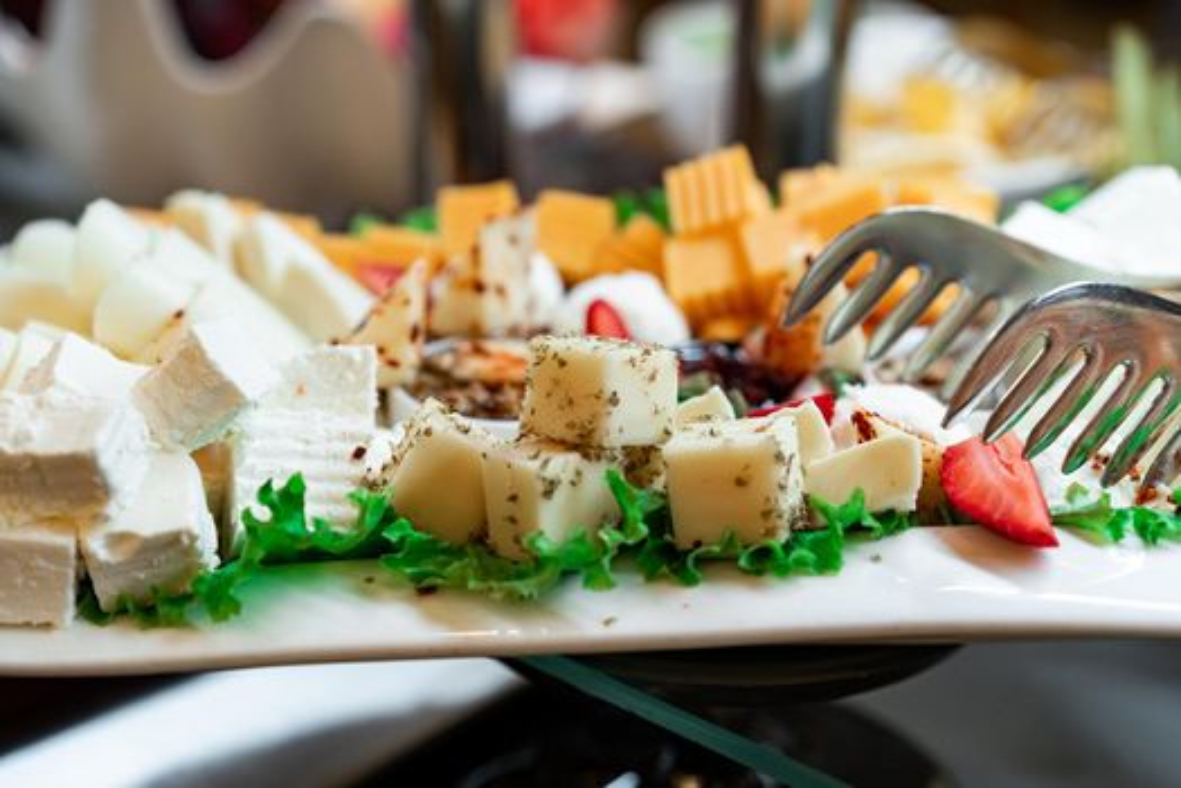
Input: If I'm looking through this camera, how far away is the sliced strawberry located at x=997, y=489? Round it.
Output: approximately 44 cm
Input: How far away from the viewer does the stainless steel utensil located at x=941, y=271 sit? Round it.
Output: approximately 50 cm
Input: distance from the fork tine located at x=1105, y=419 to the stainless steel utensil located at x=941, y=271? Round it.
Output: approximately 7 cm
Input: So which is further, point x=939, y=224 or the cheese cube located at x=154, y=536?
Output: point x=939, y=224
